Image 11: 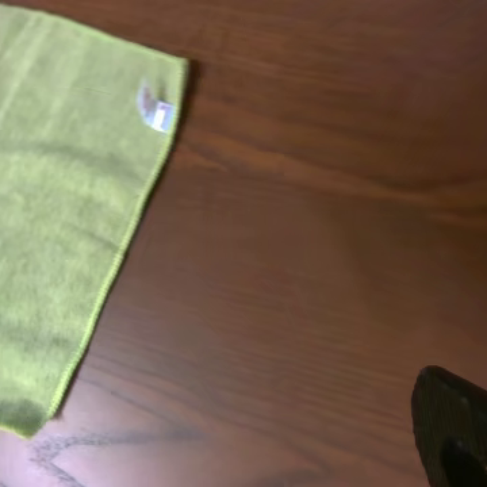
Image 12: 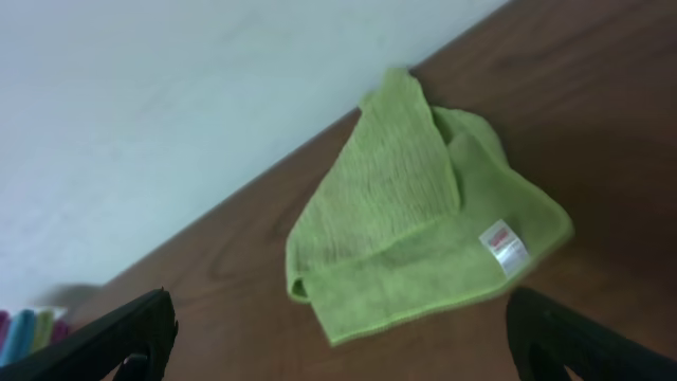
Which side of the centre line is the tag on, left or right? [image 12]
Right
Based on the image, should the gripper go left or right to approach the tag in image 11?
Left
